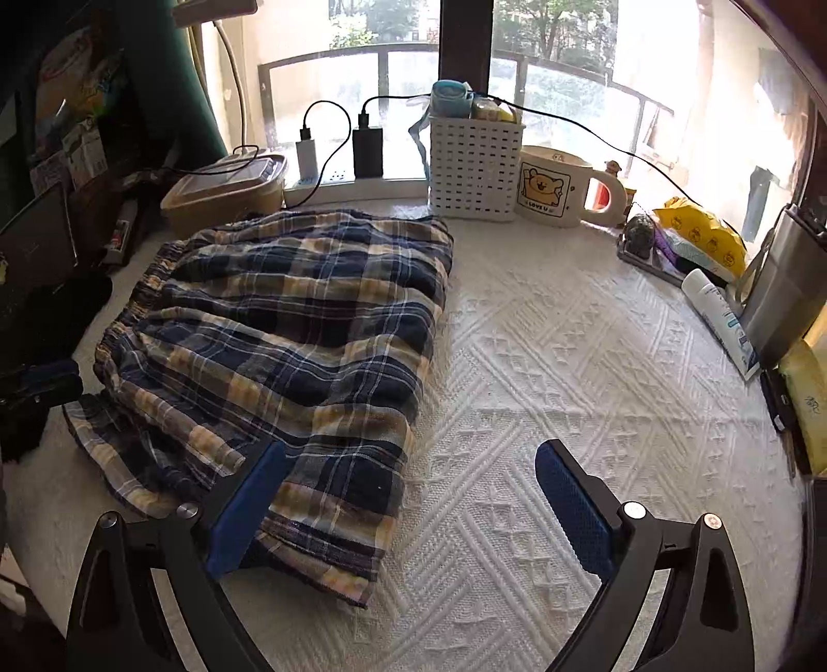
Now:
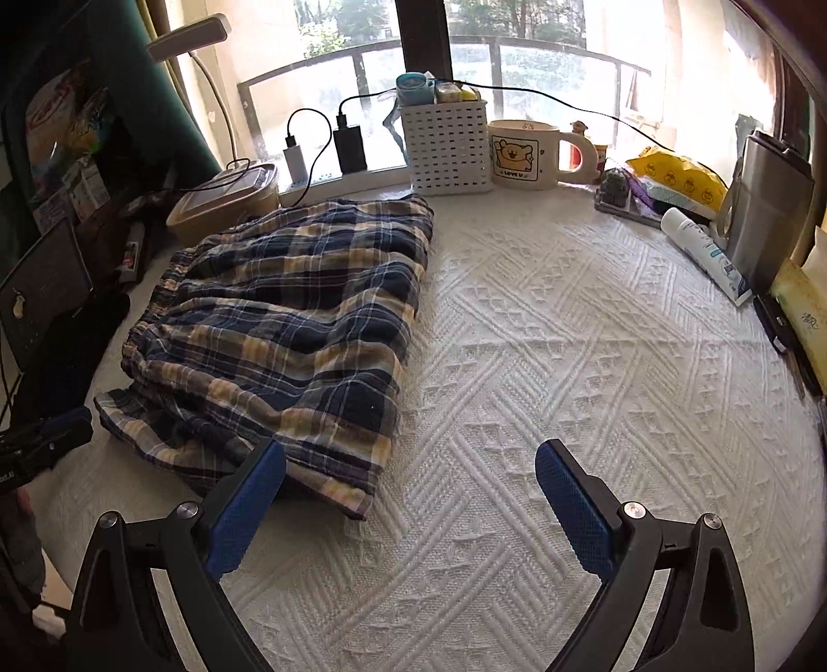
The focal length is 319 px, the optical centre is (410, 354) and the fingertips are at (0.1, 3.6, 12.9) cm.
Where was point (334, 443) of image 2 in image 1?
[336, 529]
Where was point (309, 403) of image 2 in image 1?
[307, 478]
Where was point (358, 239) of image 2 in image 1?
[373, 267]
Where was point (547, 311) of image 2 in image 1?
[568, 376]
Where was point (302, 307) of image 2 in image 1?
[300, 339]
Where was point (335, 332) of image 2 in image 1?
[339, 383]
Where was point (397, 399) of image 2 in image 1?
[404, 470]
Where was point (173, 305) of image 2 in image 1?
[154, 309]
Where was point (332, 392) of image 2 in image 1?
[334, 466]
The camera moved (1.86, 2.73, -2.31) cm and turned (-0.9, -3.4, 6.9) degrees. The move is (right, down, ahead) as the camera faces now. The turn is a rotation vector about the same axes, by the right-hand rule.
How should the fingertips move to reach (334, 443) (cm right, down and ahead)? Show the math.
Same point in image 1: (336, 529)
Lens distortion: too large to triangulate
Estimated depth ≈ 12.7 cm
Right of the camera ≈ -3.2 cm
Down from the camera ≈ 3.7 cm
From the fingertips = (right, down, depth) - fingertips = (-3.2, 3.7, 12.7) - (0.1, 3.6, 12.9) = (-3.3, 0.1, -0.2) cm
If I closed now, would that point be between the fingertips? maybe
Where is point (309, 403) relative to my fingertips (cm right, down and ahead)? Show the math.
Same point in image 1: (307, 478)
Lens distortion: too large to triangulate
Estimated depth ≈ 14.0 cm
Right of the camera ≈ -4.6 cm
Down from the camera ≈ 2.3 cm
From the fingertips = (right, down, depth) - fingertips = (-4.6, 2.3, 14.0) - (0.1, 3.6, 12.9) = (-4.7, -1.3, 1.1) cm
If I closed now, would that point be between the fingertips? maybe
